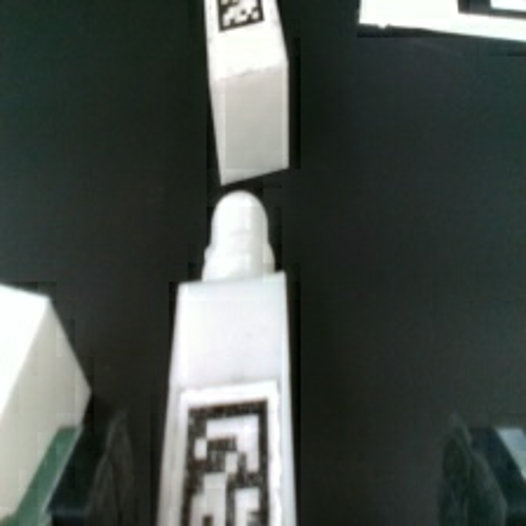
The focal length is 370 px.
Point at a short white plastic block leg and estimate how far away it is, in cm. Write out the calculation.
Position in the image: (247, 55)
Endpoints: (212, 92), (287, 87)
Size in pixels = √((287 - 212)² + (92 - 87)²) = 75 px
True size ≈ 2.9 cm
Depth = focal length × true size / size in pixels = 370 × 2.9 / 75 = 14.3 cm
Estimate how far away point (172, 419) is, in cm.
8.9
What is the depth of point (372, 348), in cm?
12.7
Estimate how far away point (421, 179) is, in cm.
15.5
